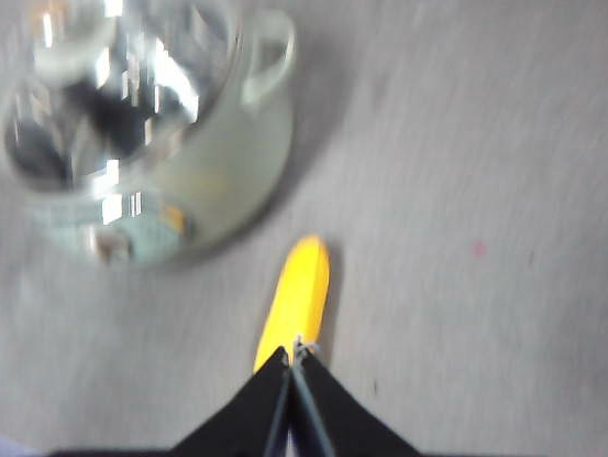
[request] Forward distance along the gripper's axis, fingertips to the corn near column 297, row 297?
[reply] 0.218m
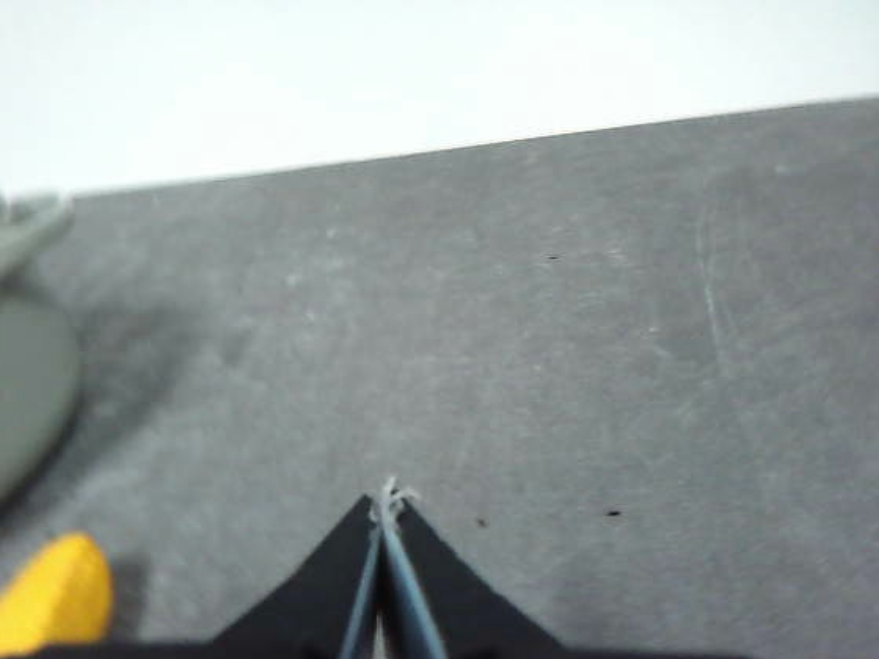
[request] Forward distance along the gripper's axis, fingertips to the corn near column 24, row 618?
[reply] 0.078m
